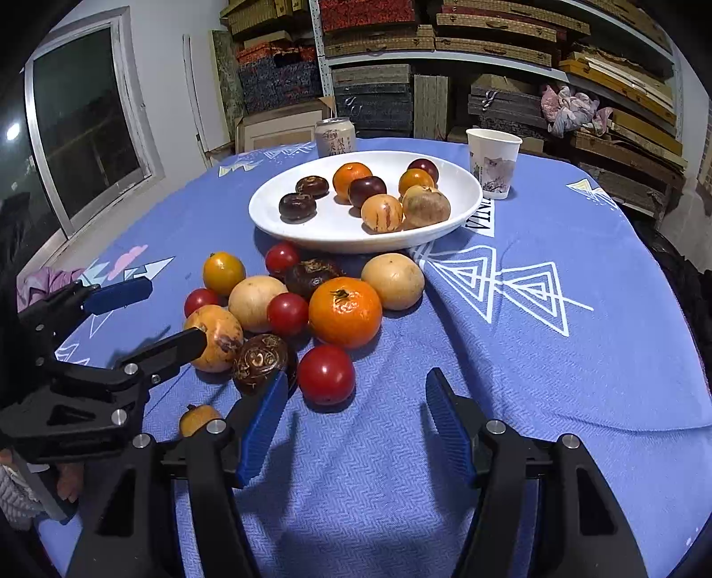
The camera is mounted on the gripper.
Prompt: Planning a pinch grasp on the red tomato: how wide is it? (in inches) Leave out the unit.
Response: 1.2

